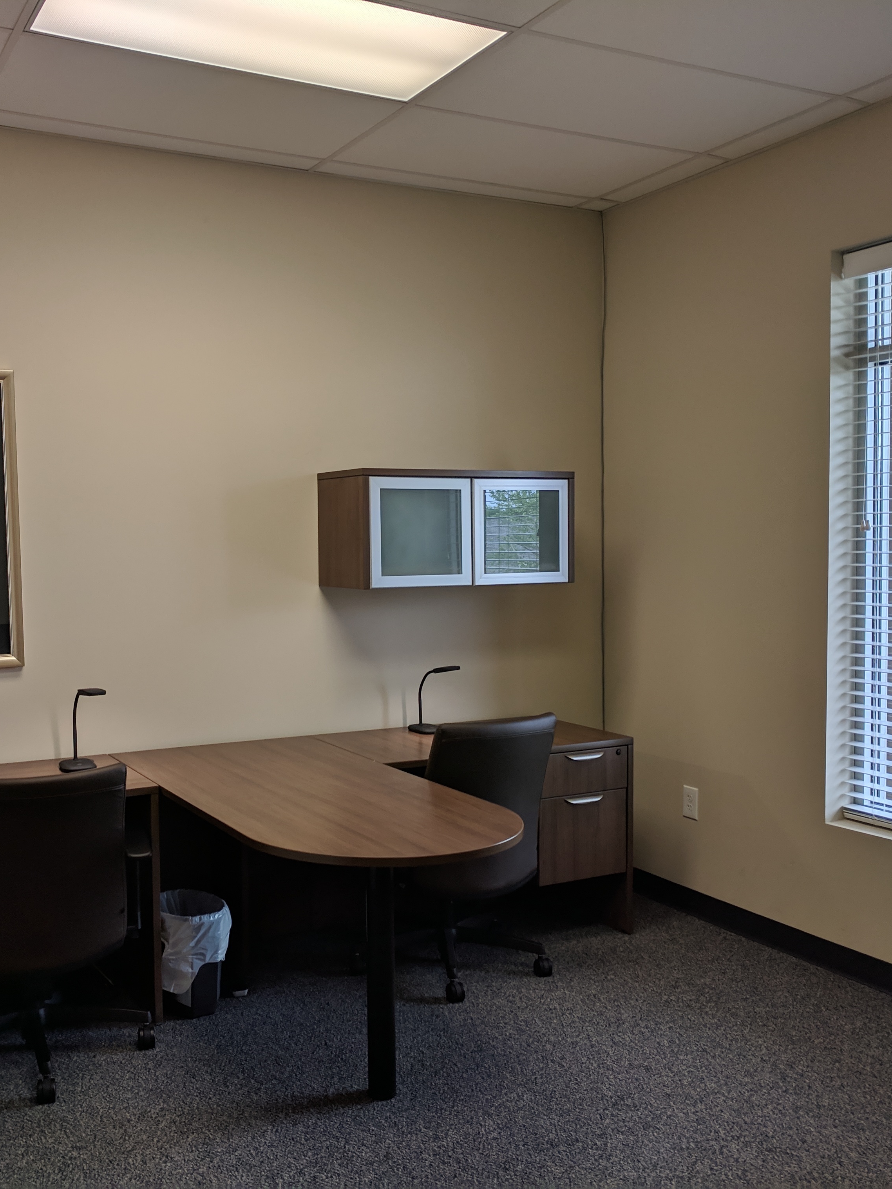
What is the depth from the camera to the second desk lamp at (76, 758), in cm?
387.2
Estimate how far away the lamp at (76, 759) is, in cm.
387.2
